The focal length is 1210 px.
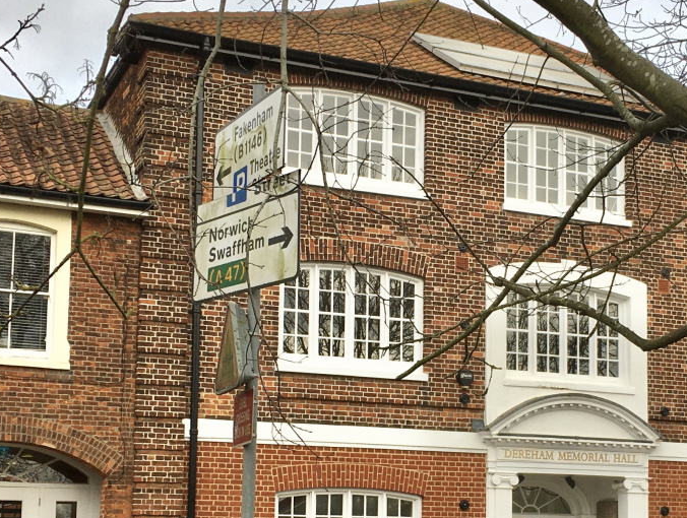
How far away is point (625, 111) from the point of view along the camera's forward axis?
275 inches

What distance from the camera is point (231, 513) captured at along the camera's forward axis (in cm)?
1743

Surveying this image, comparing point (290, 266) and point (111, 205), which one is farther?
point (111, 205)

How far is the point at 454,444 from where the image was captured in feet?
61.8

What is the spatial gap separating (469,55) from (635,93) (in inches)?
508

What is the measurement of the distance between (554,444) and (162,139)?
7736 mm

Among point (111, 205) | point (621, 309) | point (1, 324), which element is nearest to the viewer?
point (1, 324)

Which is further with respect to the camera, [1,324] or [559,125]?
[559,125]

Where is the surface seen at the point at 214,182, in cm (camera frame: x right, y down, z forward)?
(-79, -47, 761)

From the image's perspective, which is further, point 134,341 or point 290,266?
point 134,341

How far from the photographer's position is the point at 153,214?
17.7 m

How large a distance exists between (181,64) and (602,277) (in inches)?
290

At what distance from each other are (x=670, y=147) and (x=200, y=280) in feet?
49.6

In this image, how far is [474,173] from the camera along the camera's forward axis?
1958 centimetres

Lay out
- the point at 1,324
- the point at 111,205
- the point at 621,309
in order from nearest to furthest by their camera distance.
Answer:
the point at 1,324 → the point at 111,205 → the point at 621,309

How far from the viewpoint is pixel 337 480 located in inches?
709

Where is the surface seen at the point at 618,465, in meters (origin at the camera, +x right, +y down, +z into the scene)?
(4.54, 3.41, 19.59)

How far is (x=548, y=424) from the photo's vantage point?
62.8 feet

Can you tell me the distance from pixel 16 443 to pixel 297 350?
164 inches

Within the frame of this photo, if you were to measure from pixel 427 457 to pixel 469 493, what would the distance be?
92 cm

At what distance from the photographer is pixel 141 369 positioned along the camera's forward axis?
1733 cm

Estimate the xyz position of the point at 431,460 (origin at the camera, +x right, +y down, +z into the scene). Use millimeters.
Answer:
(1361, 3131, 18621)

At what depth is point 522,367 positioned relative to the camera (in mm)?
19714
